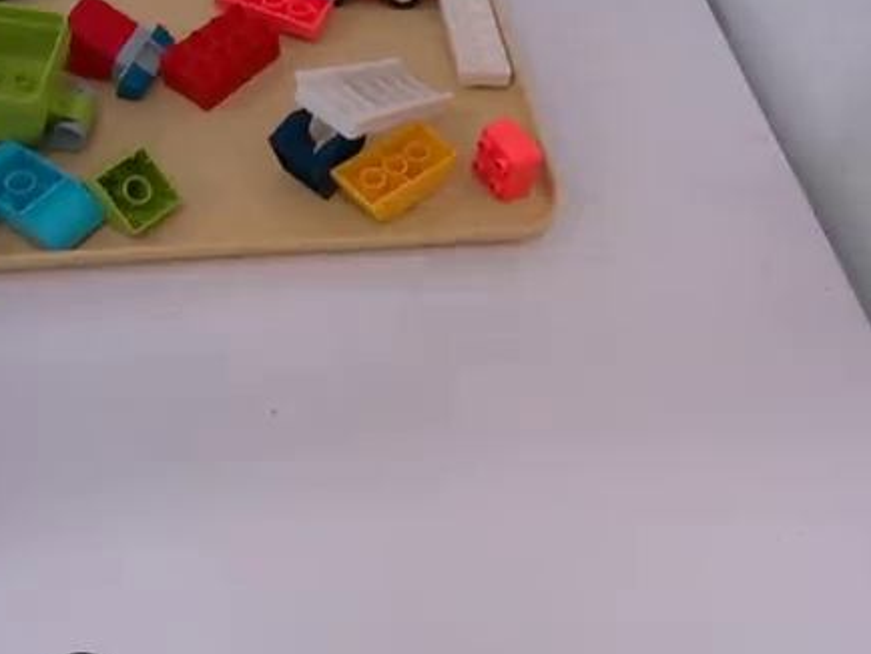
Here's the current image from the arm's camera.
Question: If this photo were mirrored horizontally, would the small green brick near (133,191) appear to the right or left of the yellow block near (400,167)?
Answer: Right

Question: To widen the gap between the yellow block near (400,167) and the small green brick near (133,191) by moving only the yellow block near (400,167), should it be shoved right or left in the image?
Answer: Right

